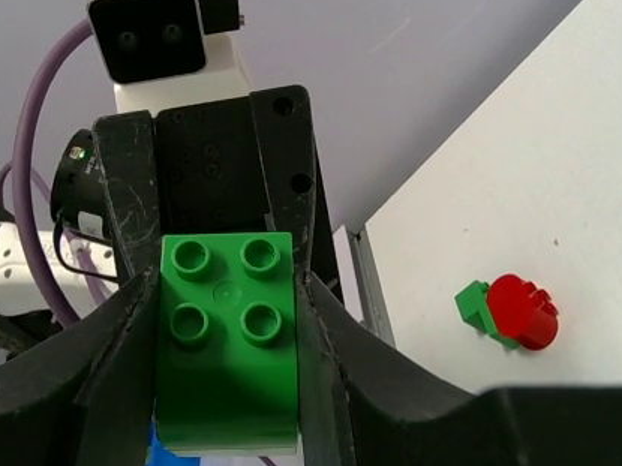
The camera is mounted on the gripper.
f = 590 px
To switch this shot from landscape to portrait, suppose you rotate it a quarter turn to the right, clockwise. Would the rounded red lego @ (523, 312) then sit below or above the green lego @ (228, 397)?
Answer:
below
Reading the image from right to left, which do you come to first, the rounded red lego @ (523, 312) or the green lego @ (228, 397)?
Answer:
the rounded red lego
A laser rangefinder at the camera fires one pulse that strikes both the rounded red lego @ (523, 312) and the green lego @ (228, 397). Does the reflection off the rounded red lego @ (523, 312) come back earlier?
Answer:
no
